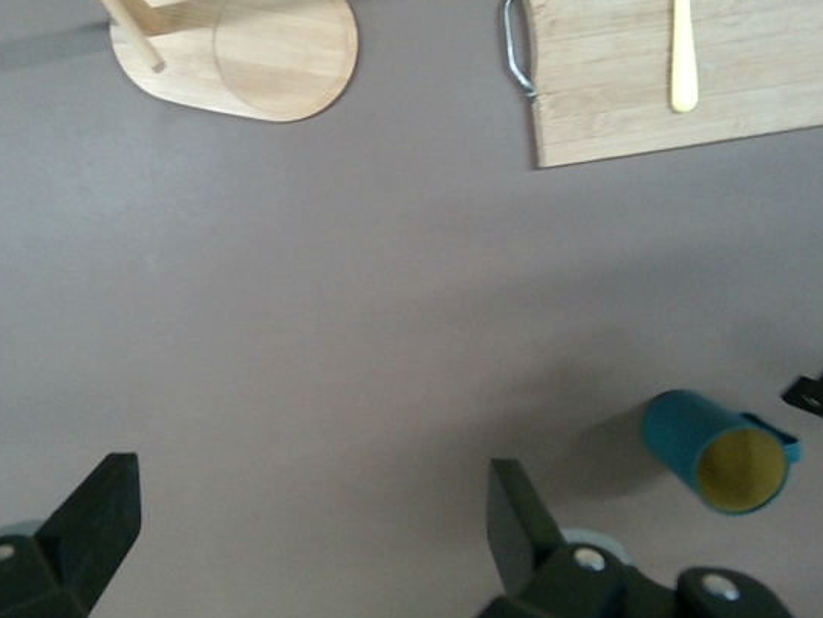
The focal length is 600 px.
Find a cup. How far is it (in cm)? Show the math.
Location: (750, 459)
Edges: (692, 488), (734, 412)
Apparent size = sqrt((734 - 692)^2 + (488 - 412)^2) = 87 px
Real size: about 7.9 cm
Depth = focal length * real size / apparent size = 600 * 7.9 / 87 = 54.5 cm
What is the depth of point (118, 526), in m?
0.14
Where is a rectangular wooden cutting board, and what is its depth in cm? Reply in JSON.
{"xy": [764, 3], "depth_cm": 52.4}
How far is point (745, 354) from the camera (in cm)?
58.7
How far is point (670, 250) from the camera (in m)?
0.57
